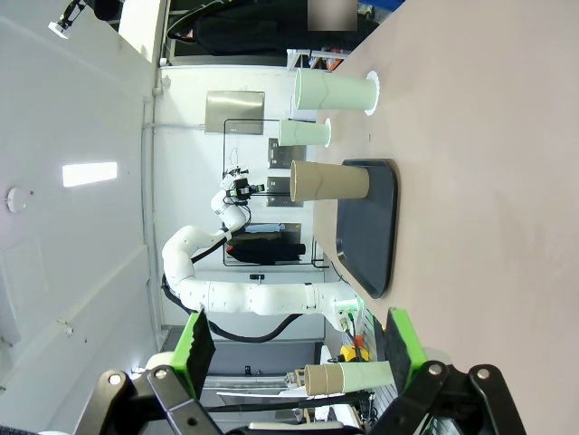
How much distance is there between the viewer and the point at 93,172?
2610mm

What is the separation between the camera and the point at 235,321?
4557 millimetres

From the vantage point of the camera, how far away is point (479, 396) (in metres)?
0.08

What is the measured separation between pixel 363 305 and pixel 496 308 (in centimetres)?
80.8

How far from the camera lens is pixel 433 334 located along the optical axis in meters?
0.41

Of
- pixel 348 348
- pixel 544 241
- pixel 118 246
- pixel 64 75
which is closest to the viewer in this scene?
pixel 544 241

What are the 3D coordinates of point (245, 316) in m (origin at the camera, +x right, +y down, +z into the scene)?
(-0.695, 1.294, 4.562)

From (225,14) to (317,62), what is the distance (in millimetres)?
1605

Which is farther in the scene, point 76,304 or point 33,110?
point 76,304

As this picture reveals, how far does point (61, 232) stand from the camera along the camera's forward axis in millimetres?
2090

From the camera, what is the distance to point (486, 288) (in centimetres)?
31.1

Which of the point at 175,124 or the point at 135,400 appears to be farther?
the point at 175,124

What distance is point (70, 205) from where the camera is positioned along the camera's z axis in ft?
7.30

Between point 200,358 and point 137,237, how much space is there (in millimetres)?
4235

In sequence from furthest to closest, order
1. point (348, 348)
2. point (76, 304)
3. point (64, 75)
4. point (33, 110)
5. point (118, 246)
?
point (118, 246) → point (76, 304) → point (64, 75) → point (33, 110) → point (348, 348)

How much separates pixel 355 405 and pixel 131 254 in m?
3.44

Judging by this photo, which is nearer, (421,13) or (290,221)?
(421,13)

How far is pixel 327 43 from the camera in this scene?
87.82 inches

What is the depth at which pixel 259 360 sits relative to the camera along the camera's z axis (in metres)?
5.09

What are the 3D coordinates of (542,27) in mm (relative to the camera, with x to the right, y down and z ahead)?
(224, -179, 193)

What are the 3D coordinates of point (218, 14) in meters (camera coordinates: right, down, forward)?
(-0.540, -1.516, 1.966)

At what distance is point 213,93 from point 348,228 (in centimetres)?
398.9

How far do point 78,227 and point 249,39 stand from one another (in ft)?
6.72
